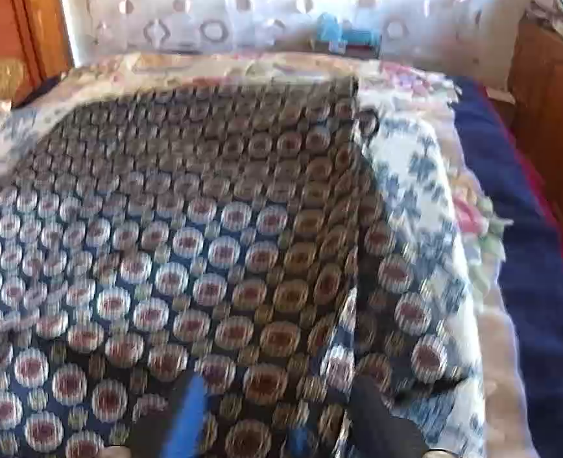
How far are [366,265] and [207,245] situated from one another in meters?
0.087

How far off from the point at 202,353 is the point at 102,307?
57 millimetres

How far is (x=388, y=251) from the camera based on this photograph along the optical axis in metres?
0.175

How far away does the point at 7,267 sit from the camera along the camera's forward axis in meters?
0.200

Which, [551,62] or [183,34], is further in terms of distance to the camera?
[183,34]

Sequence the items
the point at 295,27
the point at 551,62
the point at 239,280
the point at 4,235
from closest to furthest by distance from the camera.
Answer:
the point at 239,280
the point at 4,235
the point at 551,62
the point at 295,27

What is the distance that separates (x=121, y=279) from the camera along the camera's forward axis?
0.193 meters

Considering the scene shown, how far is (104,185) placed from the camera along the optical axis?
256 millimetres

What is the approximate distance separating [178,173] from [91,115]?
0.141 meters

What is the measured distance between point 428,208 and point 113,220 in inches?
7.81

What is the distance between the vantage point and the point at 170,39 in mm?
1945

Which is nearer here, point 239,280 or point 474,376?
point 474,376

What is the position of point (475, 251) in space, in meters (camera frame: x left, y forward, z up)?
(-0.320, 0.606, -0.029)

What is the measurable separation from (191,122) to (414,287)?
0.701ft

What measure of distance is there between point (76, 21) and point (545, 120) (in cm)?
247.4

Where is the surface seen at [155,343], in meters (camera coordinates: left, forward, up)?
(0.056, 0.165, -0.050)

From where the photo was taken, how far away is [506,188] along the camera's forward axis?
0.734m

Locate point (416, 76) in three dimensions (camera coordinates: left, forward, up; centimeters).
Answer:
(-44.3, 120.9, 51.2)

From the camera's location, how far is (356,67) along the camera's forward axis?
4.053 ft

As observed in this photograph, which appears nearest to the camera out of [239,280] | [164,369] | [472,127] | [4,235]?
[164,369]

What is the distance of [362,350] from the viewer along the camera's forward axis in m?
0.147

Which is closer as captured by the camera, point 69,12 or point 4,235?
point 4,235

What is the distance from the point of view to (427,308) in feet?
0.501
